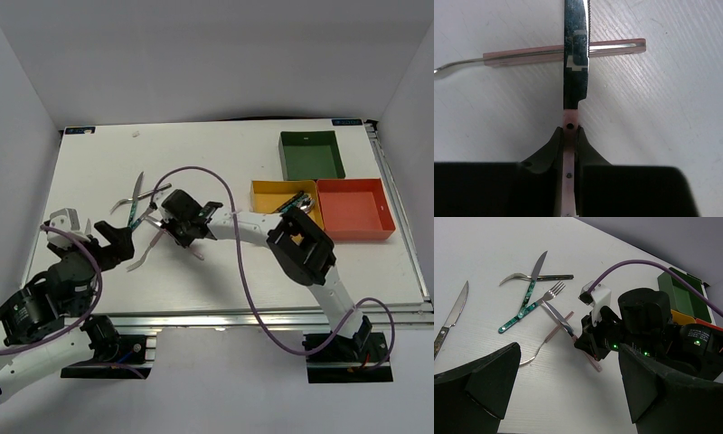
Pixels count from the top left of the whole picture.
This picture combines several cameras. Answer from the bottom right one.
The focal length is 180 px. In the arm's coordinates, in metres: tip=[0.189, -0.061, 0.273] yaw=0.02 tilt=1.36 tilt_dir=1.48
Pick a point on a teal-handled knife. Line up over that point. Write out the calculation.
Teal-handled knife: pixel (528, 292)
Spot straight below the gripper: (518, 385)
Error right in the picture ≈ -0.009 m, ignoring height (the point only appears right of the landing spot because of the viewpoint)
Error up in the picture ≈ 0.221 m
Picture right, in the arm's axes = (cos(yaw), sin(yaw)) = (cos(0.02), sin(0.02)) = (1.000, 0.020)
Picture up, in the arm's axes = (-sin(yaw), cos(yaw)) = (-0.020, 1.000)
Move = error right × picture right + error up × picture up = -0.009 × (1.000, 0.020) + 0.221 × (-0.020, 1.000) = (-0.013, 0.221) m
Goal = tip + move = (0.189, -0.061) + (-0.013, 0.221) = (0.176, 0.160) m
Distance to move = √((-0.013)² + 0.221²) = 0.221 m
Lined up before moving (within 0.02 m)? 0.221 ≥ 0.02, so no
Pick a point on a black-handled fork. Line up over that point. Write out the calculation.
Black-handled fork: pixel (556, 277)
Spot straight below the gripper: (518, 385)
Error right in the picture ≈ 0.061 m
Error up in the picture ≈ 0.298 m
Picture right, in the arm's axes = (cos(yaw), sin(yaw)) = (cos(0.02), sin(0.02)) = (1.000, 0.020)
Picture up, in the arm's axes = (-sin(yaw), cos(yaw)) = (-0.020, 1.000)
Move = error right × picture right + error up × picture up = 0.061 × (1.000, 0.020) + 0.298 × (-0.020, 1.000) = (0.055, 0.299) m
Goal = tip + move = (0.189, -0.061) + (0.055, 0.299) = (0.244, 0.238) m
Distance to move = √(0.055² + 0.299²) = 0.304 m
Lined up before moving (within 0.02 m)? 0.304 ≥ 0.02, so no
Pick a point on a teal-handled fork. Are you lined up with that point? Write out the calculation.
Teal-handled fork: pixel (531, 307)
Spot straight below the gripper: (518, 385)
Error right in the picture ≈ 0.004 m
Error up in the picture ≈ 0.184 m
Picture right, in the arm's axes = (cos(yaw), sin(yaw)) = (cos(0.02), sin(0.02)) = (1.000, 0.020)
Picture up, in the arm's axes = (-sin(yaw), cos(yaw)) = (-0.020, 1.000)
Move = error right × picture right + error up × picture up = 0.004 × (1.000, 0.020) + 0.184 × (-0.020, 1.000) = (0.000, 0.184) m
Goal = tip + move = (0.189, -0.061) + (0.000, 0.184) = (0.189, 0.123) m
Distance to move = √(0.000² + 0.184²) = 0.184 m
Lined up (within 0.02 m)? 0.184 ≥ 0.02, so no
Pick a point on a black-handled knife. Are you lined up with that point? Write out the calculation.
Black-handled knife: pixel (452, 318)
Spot straight below the gripper: (518, 385)
Error right in the picture ≈ -0.153 m
Error up in the picture ≈ 0.125 m
Picture right, in the arm's axes = (cos(yaw), sin(yaw)) = (cos(0.02), sin(0.02)) = (1.000, 0.020)
Picture up, in the arm's axes = (-sin(yaw), cos(yaw)) = (-0.020, 1.000)
Move = error right × picture right + error up × picture up = -0.153 × (1.000, 0.020) + 0.125 × (-0.020, 1.000) = (-0.155, 0.122) m
Goal = tip + move = (0.189, -0.061) + (-0.155, 0.122) = (0.034, 0.061) m
Distance to move = √((-0.155)² + 0.122²) = 0.197 m
Lined up (within 0.02 m)? 0.197 ≥ 0.02, so no
